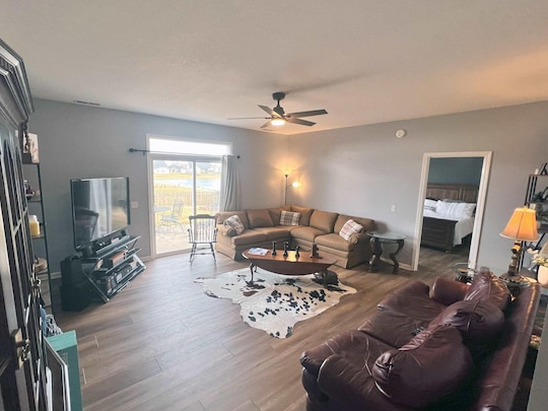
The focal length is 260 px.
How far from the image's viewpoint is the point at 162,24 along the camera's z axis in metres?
1.76

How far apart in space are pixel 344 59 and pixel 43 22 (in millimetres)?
2259

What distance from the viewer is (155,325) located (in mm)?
2840

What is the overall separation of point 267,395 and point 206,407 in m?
0.48

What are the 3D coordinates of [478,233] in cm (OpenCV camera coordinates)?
(306, 43, 421)

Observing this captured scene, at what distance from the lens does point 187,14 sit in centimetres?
166

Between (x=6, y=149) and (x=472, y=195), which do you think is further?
(x=472, y=195)

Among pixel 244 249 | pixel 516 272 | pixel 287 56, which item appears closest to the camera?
pixel 287 56

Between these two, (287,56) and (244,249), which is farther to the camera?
(244,249)

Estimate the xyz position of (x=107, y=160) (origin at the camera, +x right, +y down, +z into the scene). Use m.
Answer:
(-2.78, -0.74, 4.15)

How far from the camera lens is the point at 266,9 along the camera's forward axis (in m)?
1.63

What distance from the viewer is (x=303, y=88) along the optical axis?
3.11 m

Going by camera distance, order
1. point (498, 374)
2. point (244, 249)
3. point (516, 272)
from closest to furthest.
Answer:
point (498, 374) → point (516, 272) → point (244, 249)

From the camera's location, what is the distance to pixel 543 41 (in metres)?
2.04

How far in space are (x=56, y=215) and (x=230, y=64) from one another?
350 centimetres

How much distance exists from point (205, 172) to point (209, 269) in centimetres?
214

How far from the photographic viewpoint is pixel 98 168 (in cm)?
409

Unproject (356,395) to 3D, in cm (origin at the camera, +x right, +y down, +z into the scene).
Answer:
(45, 106, 148)

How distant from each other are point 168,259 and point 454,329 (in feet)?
15.1

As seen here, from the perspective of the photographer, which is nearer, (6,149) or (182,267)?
(6,149)

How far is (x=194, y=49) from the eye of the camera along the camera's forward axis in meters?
2.11

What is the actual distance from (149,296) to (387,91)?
3990 millimetres

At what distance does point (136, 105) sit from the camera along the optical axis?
152 inches
